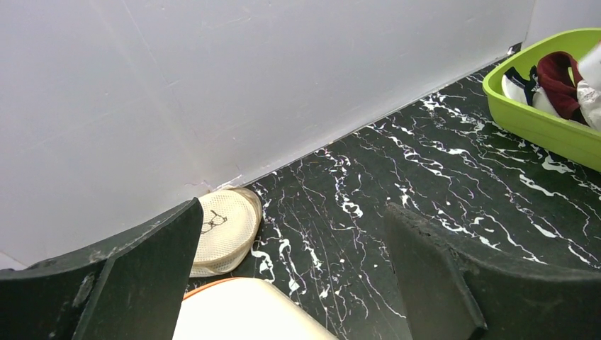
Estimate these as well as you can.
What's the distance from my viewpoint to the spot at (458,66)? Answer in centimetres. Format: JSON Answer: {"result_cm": 70.0}
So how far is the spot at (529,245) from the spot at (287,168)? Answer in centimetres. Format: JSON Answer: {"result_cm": 41.4}
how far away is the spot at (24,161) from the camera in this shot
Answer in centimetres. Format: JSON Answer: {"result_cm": 48.3}
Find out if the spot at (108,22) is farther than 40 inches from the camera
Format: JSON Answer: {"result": false}
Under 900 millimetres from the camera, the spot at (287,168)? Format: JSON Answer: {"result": true}
